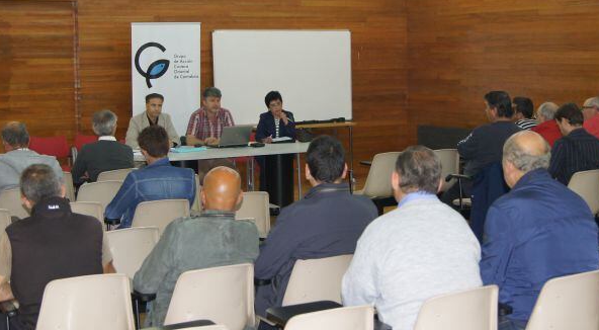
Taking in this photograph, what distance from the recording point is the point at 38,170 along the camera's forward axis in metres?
4.20

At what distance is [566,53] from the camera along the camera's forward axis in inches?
441

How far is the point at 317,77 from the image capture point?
12.8 m

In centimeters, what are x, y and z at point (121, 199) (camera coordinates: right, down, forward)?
(-114, 22, 615)

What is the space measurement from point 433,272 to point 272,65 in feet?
30.3

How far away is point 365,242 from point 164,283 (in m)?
1.02

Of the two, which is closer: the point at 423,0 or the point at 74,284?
the point at 74,284

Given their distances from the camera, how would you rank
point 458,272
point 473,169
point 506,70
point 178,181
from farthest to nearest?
point 506,70 > point 473,169 > point 178,181 > point 458,272

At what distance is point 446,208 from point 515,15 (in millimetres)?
8692

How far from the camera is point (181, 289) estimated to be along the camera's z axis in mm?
3849

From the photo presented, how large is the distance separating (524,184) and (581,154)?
146 inches

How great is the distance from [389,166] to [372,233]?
16.3ft

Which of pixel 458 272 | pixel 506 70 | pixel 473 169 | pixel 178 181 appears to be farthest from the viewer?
pixel 506 70

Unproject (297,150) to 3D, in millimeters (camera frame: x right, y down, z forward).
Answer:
(-14, -141, 9135)

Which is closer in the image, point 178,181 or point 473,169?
point 178,181

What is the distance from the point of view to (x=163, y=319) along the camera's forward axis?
161 inches

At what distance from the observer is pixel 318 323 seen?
3.09 m

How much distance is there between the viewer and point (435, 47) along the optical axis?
43.7ft

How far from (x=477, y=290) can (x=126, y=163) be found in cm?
500

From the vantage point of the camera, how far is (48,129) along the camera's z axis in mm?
11484

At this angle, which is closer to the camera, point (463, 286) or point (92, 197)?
point (463, 286)

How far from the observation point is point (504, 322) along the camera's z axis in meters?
3.96

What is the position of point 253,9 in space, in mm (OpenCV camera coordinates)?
(-610, -2058, 12600)
